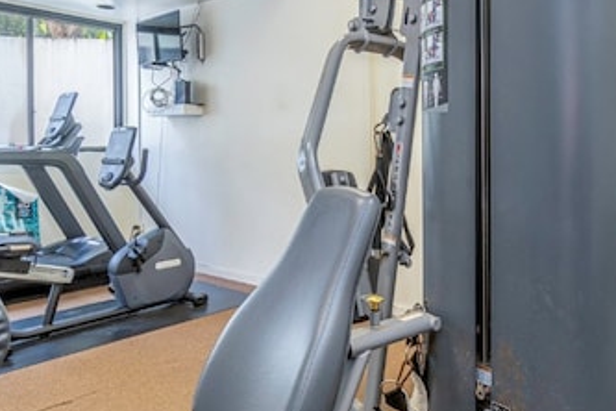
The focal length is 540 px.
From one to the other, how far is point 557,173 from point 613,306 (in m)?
0.28

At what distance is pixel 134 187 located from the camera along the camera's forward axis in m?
4.16

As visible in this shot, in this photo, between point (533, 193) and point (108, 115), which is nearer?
point (533, 193)

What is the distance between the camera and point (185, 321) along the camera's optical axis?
3.87m

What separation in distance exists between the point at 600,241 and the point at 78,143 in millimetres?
3899

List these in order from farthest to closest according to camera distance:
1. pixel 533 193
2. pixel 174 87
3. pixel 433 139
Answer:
pixel 174 87, pixel 433 139, pixel 533 193

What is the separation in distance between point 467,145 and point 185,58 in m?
4.59

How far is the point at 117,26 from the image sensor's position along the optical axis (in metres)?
5.98

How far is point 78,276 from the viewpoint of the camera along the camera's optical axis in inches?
159

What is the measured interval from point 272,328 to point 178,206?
486cm

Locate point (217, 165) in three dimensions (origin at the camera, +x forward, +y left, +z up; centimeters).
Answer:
(515, 80, 37)

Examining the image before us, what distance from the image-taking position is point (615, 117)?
972mm

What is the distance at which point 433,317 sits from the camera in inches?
49.4

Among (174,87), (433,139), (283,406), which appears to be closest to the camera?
(283,406)

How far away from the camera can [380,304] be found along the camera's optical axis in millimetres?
1266

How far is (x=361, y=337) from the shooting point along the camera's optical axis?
1098mm

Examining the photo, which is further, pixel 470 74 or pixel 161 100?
pixel 161 100

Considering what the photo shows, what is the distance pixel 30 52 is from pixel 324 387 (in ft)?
18.3

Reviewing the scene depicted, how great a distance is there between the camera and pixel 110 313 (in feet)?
12.8

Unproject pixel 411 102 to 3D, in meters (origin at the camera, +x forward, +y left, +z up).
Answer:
(1.74, -0.34, 0.33)

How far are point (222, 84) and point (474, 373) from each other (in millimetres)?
4265

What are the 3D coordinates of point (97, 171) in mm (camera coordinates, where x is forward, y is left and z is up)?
(5671, 2029, 340)

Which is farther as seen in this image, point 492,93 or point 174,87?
point 174,87
